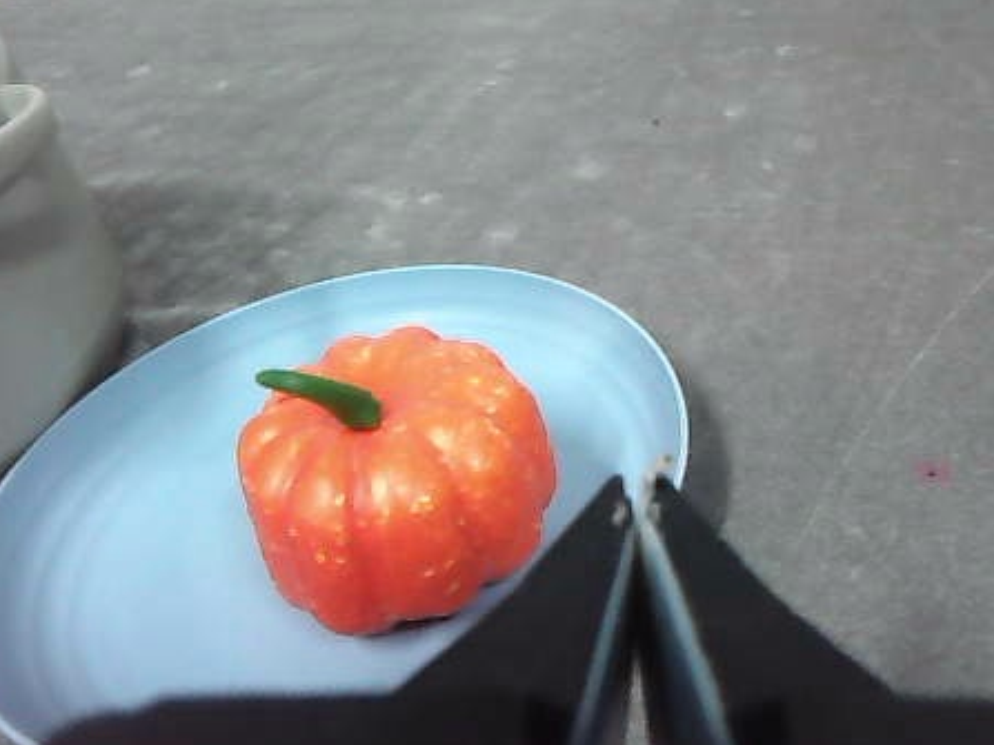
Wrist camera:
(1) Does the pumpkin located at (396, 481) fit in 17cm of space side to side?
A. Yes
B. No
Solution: A
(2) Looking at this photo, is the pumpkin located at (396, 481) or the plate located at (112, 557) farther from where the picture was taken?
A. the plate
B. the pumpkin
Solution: A
